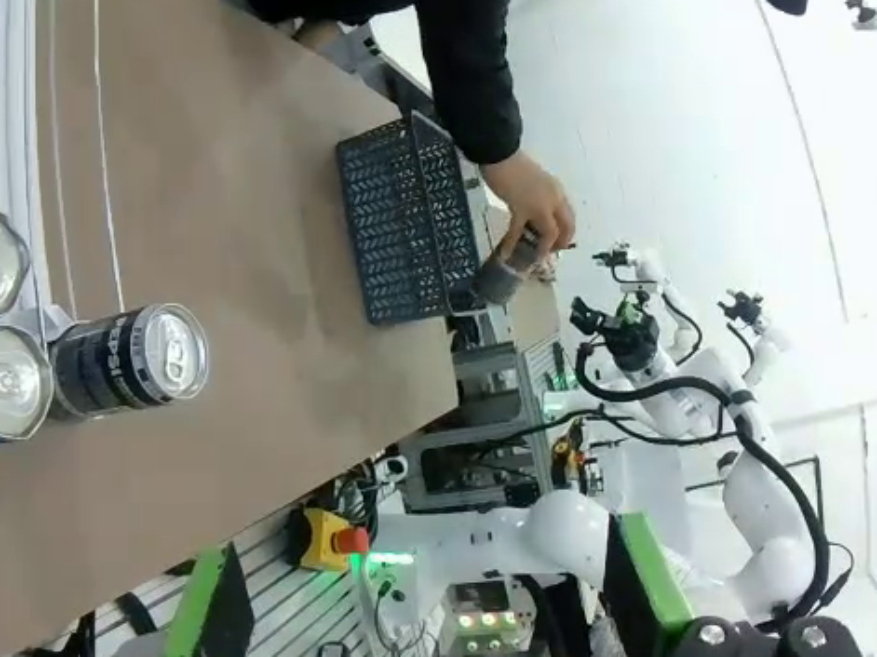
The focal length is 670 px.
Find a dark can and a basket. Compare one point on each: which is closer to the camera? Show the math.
Dark can: at (138, 360), depth ~ 34.1 cm
Basket: at (399, 170), depth ~ 93.1 cm
Depths: 34.1 < 93.1
Closer to the camera: dark can
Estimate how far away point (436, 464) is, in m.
3.21
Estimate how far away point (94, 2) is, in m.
0.51
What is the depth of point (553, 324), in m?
3.48
